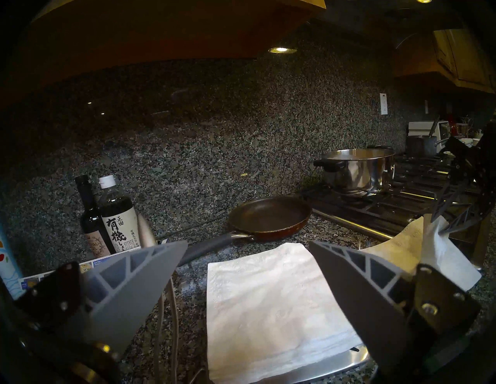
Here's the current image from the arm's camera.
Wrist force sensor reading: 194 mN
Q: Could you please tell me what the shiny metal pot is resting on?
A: The shiny metal pot is resting on the stove.
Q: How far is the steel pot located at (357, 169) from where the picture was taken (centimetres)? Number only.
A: 46.6
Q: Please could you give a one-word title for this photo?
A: Kitchen
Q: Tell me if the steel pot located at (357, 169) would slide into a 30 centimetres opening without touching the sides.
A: yep
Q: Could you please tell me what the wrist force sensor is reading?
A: The wrist force sensor is reading 194 mN.
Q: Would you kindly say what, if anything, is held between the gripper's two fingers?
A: The gripper doesn't appear to be holding anything, as its fingers are open.
